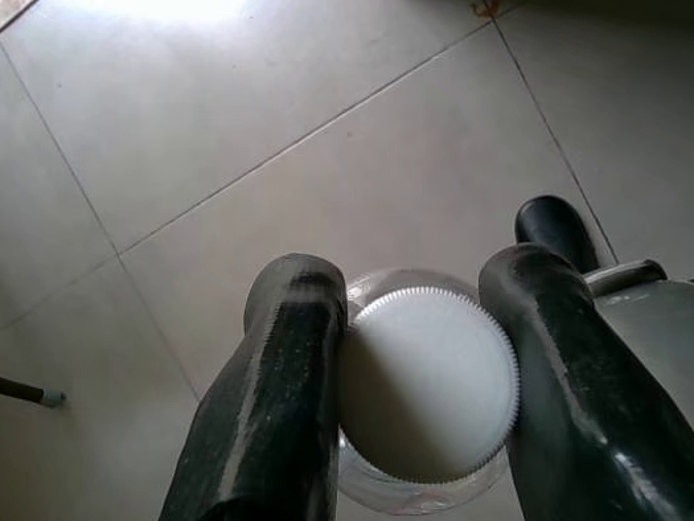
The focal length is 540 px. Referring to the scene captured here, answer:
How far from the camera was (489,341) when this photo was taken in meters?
0.076

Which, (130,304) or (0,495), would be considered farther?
(0,495)

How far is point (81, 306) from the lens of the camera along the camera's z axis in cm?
82.4

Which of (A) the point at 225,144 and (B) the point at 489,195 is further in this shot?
(A) the point at 225,144

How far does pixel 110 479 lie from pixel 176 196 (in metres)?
0.491

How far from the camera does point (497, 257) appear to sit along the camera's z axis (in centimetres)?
9.2

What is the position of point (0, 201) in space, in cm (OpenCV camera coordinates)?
(-52.7, -9.0, 82.9)

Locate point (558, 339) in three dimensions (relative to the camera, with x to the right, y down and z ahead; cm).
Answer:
(2.7, 1.0, 6.7)

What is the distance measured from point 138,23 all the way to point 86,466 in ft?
2.267

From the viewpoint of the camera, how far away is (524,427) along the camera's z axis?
0.244 ft

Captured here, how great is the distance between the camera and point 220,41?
0.665m

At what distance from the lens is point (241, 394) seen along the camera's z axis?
61mm

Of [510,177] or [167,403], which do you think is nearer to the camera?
[510,177]

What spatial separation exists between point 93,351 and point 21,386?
120 mm

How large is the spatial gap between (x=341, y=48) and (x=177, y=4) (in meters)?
0.224

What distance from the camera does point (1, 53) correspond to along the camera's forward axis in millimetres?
768

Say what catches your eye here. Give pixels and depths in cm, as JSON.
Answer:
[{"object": "white ribbed lid", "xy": [426, 384], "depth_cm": 7.7}, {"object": "pale tiled floor", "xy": [278, 105], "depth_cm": 65.9}]

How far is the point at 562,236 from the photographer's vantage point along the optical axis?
559mm
